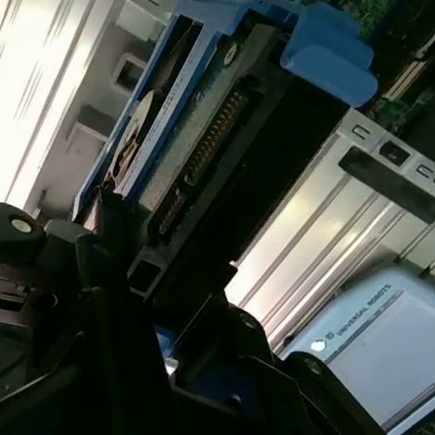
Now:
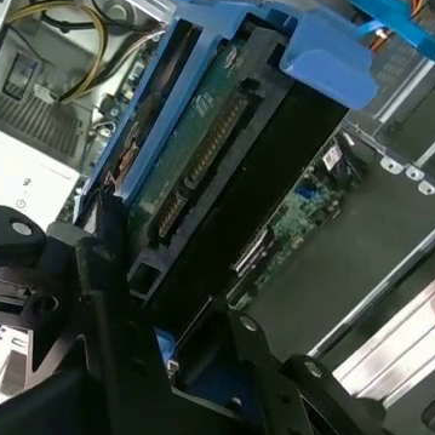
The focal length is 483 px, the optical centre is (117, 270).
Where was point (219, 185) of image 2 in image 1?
moved
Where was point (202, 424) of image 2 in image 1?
on the gripper
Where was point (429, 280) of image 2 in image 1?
out of view
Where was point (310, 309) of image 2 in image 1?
out of view
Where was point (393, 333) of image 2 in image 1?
out of view
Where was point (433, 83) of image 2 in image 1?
out of view
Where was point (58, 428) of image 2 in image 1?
on the gripper
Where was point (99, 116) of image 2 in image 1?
out of view
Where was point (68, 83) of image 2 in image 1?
out of view
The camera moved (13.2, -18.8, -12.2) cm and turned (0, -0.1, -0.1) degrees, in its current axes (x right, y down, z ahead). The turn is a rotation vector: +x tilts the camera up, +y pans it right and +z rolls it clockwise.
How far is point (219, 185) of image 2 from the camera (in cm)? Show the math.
In image 1: it moved, so can't triangulate
Depth ~ 11.2 cm
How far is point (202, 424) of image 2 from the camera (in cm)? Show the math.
In image 1: it moves with the camera, so can't triangulate
Depth ~ 8.5 cm
